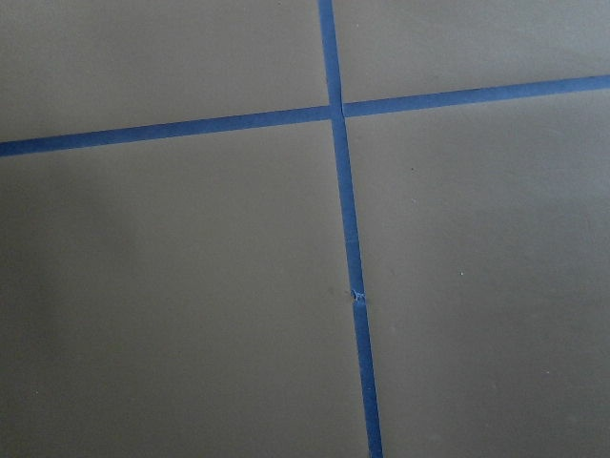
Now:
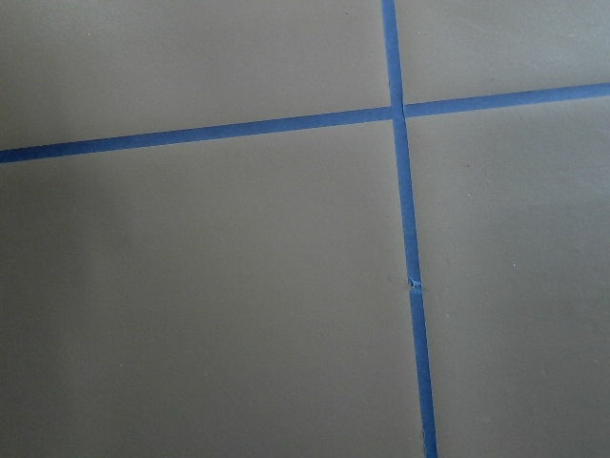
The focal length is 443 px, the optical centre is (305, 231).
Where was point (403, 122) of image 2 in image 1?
[342, 122]
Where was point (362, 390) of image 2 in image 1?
[304, 411]
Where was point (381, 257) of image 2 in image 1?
[322, 268]
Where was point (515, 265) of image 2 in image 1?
[462, 274]
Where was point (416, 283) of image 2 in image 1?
[359, 295]
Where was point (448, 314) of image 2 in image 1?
[394, 327]
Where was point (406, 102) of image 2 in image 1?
[345, 101]
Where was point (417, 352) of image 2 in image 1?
[362, 369]
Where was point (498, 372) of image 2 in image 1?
[447, 387]
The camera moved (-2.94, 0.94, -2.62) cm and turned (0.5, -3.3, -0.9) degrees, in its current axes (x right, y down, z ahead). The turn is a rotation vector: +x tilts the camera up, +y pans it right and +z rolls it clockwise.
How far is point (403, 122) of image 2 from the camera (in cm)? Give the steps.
Same point in image 1: (342, 122)
Lens distortion: small
With the camera's turn undone = (342, 122) rotated by (-0.5, 3.3, 0.9) degrees = (369, 126)
Parallax in x = 369 - 403 = -34 px
Pixels from centre = 369 - 305 = 64 px
Depth = (focal length * move right - pixels from centre * move ahead) / parallax = (443 * (-2.94) - 64 * (-2.62)) / (-34) = (-1302.42 - (-167.68)) / (-34) = -1134.74 / (-34) = 33.4 cm
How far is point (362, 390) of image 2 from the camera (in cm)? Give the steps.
Same point in image 1: (304, 411)
Lens distortion: small
With the camera's turn undone = (304, 411) rotated by (-0.5, 3.3, 0.9) degrees = (327, 416)
Parallax in x = 327 - 362 = -35 px
Pixels from centre = 327 - 305 = 22 px
Depth = (focal length * move right - pixels from centre * move ahead) / parallax = (443 * (-2.94) - 22 * (-2.62)) / (-35) = (-1302.42 - (-57.64)) / (-35) = -1244.78 / (-35) = 35.6 cm
